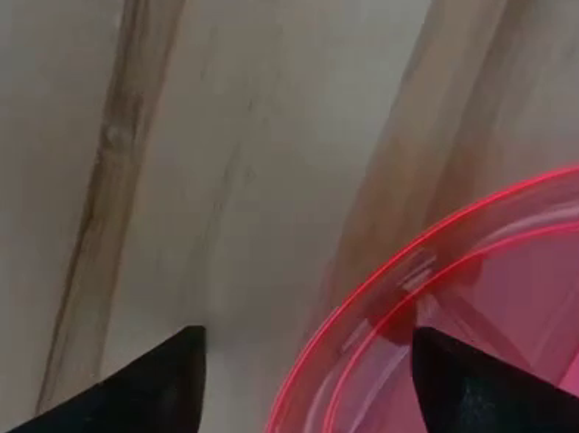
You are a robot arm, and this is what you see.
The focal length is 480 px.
Query: how to center the jaws on the translucent red plate at x=576, y=274? left or right, up or down, how much
Use cm.
Result: Right: 5.9 centimeters, up: 1.7 centimeters.
Query: From the camera, how far is the translucent red plate at x=576, y=274 in cm?
Result: 10.9 centimeters.
